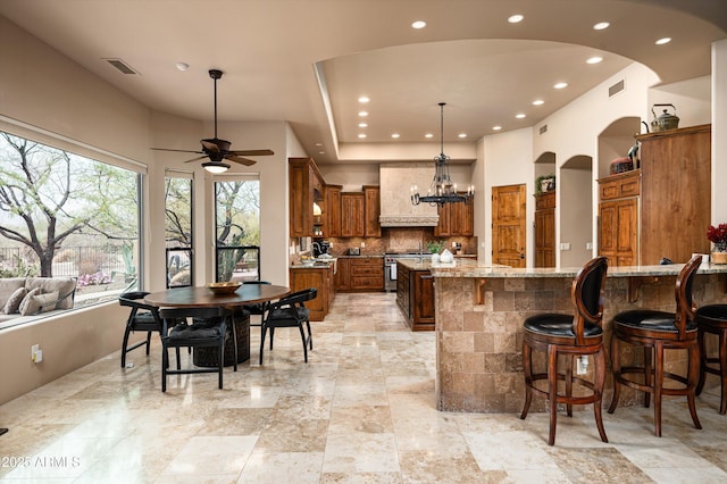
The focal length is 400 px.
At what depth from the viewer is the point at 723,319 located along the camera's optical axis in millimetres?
2893

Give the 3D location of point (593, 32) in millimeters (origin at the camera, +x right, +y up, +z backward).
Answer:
(2030, 1850, -3559)

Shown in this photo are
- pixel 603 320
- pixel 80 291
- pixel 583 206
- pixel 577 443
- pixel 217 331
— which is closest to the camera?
pixel 577 443

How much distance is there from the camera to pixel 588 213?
22.7ft

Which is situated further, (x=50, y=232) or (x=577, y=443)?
(x=50, y=232)

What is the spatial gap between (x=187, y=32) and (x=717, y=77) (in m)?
4.70

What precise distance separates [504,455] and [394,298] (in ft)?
20.9

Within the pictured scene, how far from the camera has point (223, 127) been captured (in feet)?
19.9

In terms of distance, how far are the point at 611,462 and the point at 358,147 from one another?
26.2ft

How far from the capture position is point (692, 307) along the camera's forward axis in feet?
9.12

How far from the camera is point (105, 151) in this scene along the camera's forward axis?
450 centimetres

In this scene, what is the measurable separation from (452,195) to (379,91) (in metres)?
2.05

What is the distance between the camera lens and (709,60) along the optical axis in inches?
159

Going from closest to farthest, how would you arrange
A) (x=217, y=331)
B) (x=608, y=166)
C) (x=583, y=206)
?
1. (x=217, y=331)
2. (x=608, y=166)
3. (x=583, y=206)

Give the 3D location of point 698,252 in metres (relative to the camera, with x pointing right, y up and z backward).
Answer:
(3.35, -0.11, -4.04)

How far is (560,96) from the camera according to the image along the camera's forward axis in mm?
6168

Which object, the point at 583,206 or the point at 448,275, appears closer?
the point at 448,275

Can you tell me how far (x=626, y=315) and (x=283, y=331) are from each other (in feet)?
13.6

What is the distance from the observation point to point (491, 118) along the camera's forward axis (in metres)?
7.36

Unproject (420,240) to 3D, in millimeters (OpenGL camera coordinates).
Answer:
(1437, 43, -10102)

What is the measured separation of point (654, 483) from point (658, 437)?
62 centimetres

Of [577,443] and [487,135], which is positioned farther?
[487,135]

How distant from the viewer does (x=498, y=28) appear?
346 centimetres
